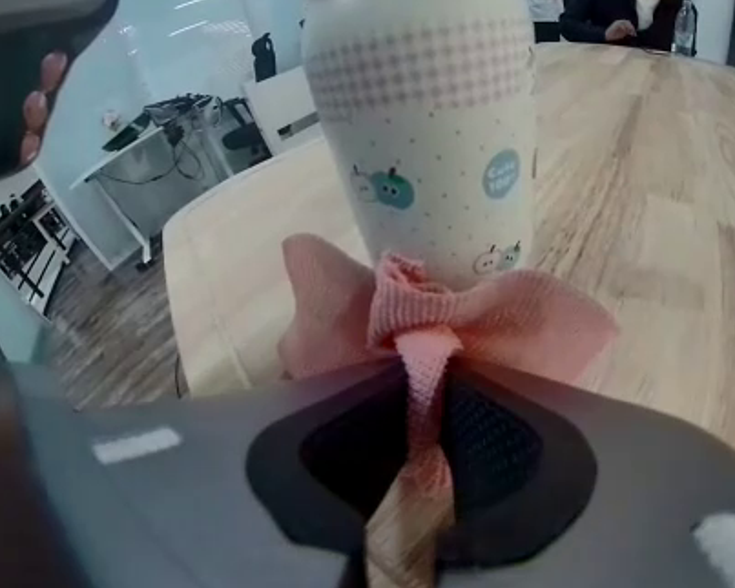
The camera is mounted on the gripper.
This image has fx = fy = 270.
Please tell me whether the pink cloth at column 427, row 309 or the point at column 272, row 294 is farther from the camera.
Answer: Looks like the point at column 272, row 294.
Is the point at column 465, row 291 farther from the camera than the point at column 221, row 88? (Y/N)
Answer: N
From where the camera stands, is the point at column 615, row 170 or the point at column 471, row 461 closer?
Answer: That would be the point at column 471, row 461.
quick q: the point at column 411, row 455 under 200 mm from the cam? (Y/N)
Answer: Y
Find the depth of the point at column 177, row 265.
Answer: I'd say 260 mm.
